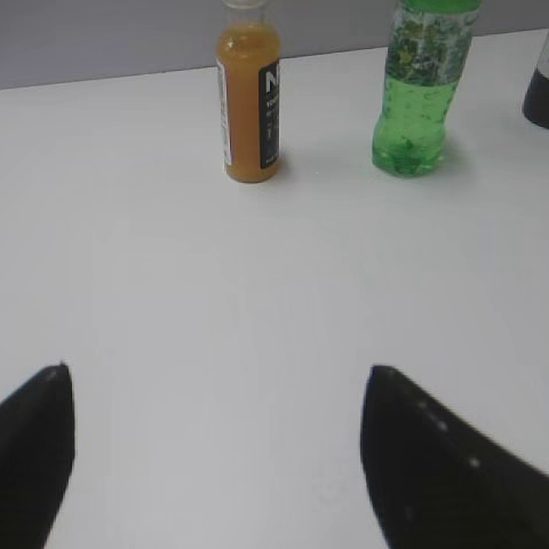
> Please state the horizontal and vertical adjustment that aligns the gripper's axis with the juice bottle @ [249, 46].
right 27mm; up 74mm
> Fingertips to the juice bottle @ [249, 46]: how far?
roughly 336mm
